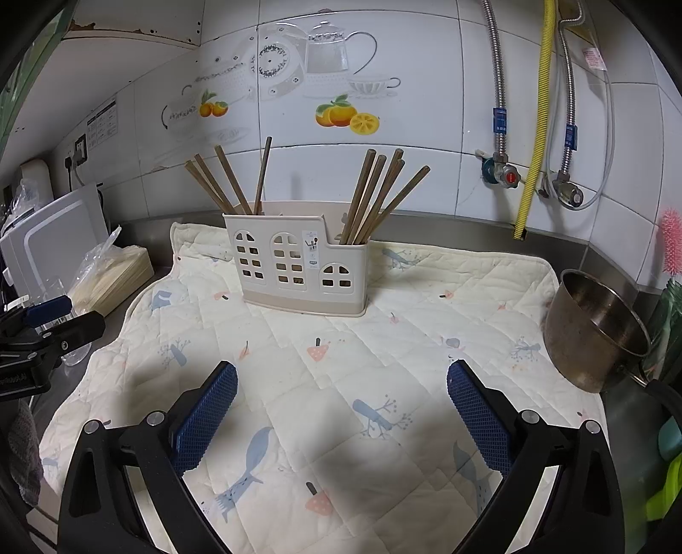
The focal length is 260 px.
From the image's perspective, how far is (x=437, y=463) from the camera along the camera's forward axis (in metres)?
0.183

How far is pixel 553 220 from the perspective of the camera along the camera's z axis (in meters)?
0.357

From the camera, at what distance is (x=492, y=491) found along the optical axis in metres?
0.147

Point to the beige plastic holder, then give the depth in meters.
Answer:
(299, 266), 0.333 meters

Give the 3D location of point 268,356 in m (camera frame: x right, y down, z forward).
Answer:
(-0.087, 0.080, 0.301)

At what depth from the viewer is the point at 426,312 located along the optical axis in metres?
0.367

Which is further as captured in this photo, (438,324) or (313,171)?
(313,171)

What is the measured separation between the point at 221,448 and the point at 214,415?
172mm

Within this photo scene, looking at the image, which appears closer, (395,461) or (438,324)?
(395,461)

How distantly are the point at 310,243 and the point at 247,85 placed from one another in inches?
12.51

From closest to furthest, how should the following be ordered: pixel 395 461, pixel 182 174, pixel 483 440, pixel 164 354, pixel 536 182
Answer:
1. pixel 483 440
2. pixel 395 461
3. pixel 164 354
4. pixel 536 182
5. pixel 182 174

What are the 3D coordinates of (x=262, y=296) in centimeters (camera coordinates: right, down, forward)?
(-11.5, 1.0, 37.7)

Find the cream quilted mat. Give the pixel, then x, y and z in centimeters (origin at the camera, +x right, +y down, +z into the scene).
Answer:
(384, 367), at (5.0, 8.8, 28.7)

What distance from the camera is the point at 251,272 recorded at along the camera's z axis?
360 millimetres

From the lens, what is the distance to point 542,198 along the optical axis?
0.344 meters

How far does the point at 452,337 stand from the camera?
32.2 centimetres

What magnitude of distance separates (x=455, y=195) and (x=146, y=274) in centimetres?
64.2

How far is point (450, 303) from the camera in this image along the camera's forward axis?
0.382 meters

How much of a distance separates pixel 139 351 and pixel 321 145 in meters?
0.422
